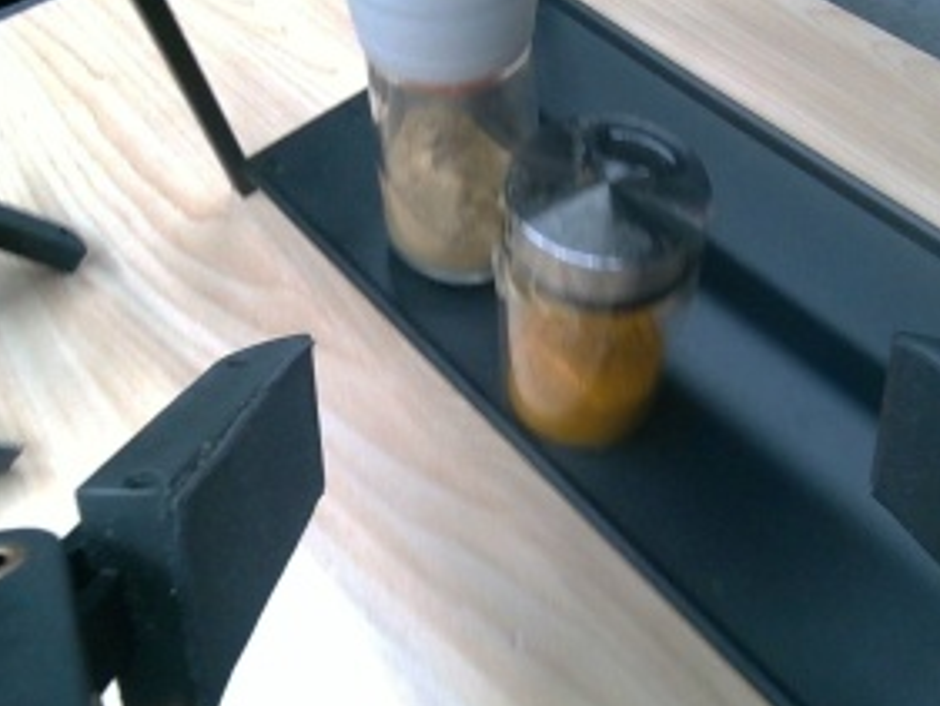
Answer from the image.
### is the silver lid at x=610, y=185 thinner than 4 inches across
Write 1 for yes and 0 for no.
1

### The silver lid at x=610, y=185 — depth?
18.2 centimetres.

